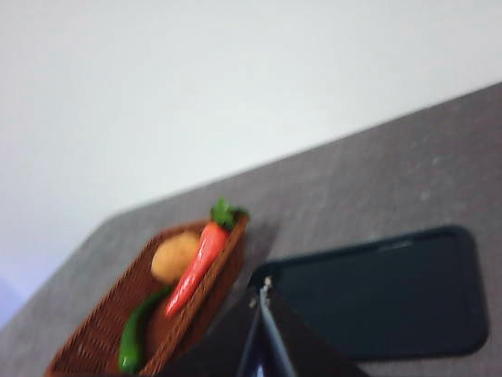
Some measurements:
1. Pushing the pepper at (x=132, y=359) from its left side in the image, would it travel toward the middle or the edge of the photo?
the middle
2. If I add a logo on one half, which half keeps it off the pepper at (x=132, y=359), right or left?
right
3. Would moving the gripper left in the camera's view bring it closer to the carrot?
yes
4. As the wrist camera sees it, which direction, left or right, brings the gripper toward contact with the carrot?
left
